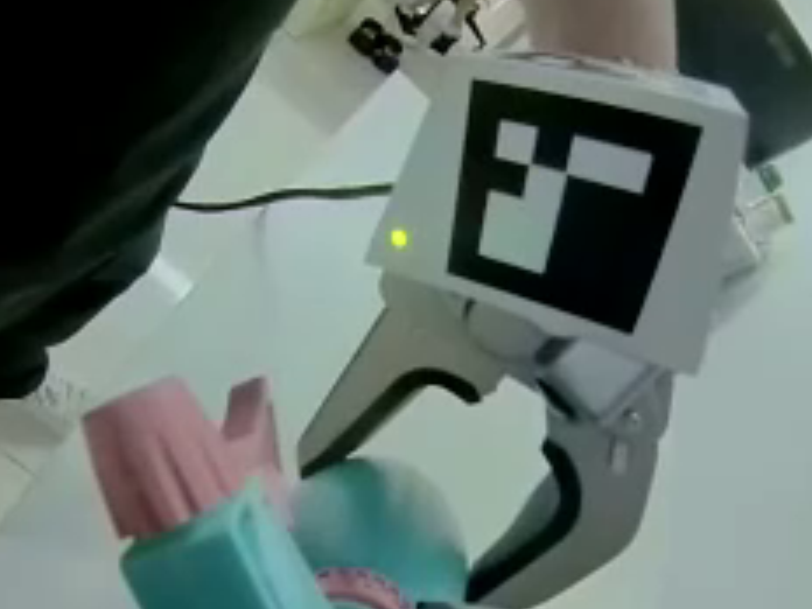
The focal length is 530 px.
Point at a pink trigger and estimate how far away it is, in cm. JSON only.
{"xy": [159, 460], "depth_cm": 6.3}
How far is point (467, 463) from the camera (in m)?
0.45
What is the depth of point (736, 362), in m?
1.40
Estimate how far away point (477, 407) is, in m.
0.47
